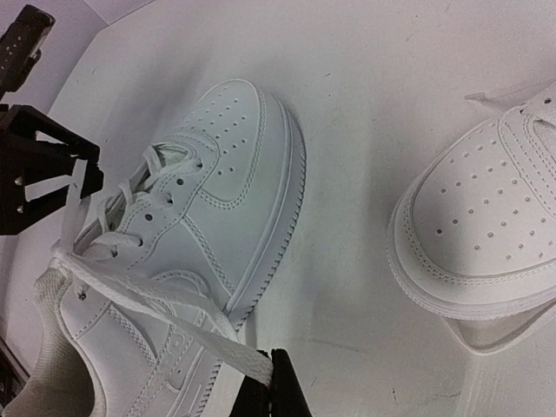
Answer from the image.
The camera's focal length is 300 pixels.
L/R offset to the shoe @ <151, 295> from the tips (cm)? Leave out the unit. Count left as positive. 5
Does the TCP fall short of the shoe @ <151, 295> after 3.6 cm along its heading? no
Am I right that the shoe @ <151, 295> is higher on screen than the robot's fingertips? yes
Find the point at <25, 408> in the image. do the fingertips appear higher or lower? higher
